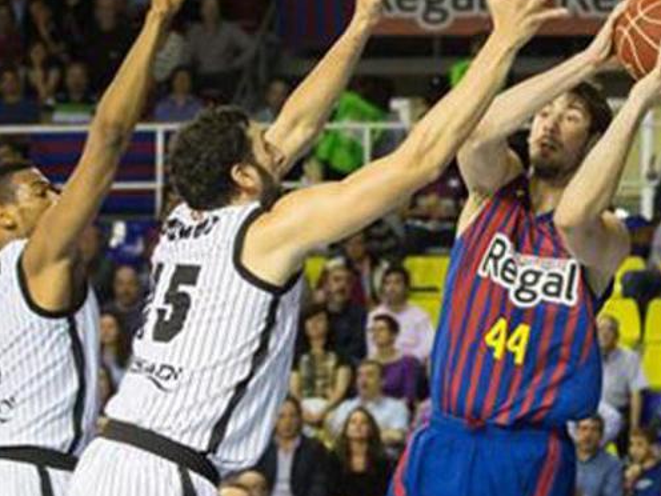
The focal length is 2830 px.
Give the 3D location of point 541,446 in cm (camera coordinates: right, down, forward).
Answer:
(83, 77, 1104)

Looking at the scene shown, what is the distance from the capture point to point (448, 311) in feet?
36.7

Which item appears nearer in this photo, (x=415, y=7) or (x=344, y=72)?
(x=344, y=72)

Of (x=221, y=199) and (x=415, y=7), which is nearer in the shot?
(x=221, y=199)

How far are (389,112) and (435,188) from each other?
5.63 feet

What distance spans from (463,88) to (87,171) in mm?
1567

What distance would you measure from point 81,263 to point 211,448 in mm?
1434

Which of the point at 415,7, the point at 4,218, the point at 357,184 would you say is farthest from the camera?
the point at 415,7

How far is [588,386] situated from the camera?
36.1 ft

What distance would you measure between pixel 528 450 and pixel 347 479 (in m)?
8.26

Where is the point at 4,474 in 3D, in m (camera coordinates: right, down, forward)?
(-1.29, 0.89, 11.15)

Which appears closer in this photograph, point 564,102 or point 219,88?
point 564,102

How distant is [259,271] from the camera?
384 inches

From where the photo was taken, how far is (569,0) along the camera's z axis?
2488cm

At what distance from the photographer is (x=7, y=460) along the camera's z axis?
1118 cm

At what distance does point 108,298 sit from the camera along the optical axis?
21.8 meters

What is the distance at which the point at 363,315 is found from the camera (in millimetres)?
21045

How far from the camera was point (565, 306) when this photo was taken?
1103 cm

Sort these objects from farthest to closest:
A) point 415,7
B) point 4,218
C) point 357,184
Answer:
1. point 415,7
2. point 4,218
3. point 357,184

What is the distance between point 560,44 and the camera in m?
26.0

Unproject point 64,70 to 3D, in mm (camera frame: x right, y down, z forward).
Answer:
(-2420, -1620, 25724)

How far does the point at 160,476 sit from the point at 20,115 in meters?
15.5

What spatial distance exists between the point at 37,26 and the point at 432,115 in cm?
1719
